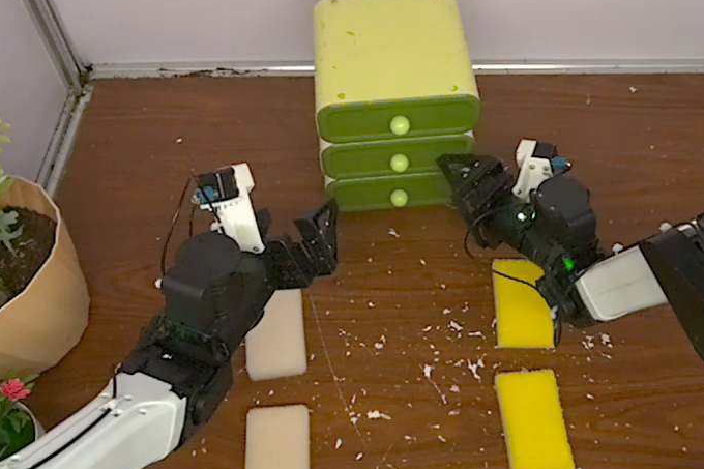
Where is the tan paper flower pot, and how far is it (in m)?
(41, 325), 0.792 m
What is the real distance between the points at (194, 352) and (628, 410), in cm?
51.5
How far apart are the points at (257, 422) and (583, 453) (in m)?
0.371
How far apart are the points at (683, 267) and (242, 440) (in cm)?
52.1
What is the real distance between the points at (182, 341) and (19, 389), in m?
0.255
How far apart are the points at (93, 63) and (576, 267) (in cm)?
88.6
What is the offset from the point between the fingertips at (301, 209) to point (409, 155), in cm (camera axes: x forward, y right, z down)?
12.2, 12.5, -5.8
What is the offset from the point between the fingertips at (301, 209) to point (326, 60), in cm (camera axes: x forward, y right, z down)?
9.4, 2.0, -17.8
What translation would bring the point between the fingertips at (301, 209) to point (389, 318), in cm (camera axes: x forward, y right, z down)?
11.2, 10.0, 15.0
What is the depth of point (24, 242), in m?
0.890
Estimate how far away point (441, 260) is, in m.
1.005
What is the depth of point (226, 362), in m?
0.665
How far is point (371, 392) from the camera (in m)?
0.900
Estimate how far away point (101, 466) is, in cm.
52.5
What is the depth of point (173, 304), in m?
0.641
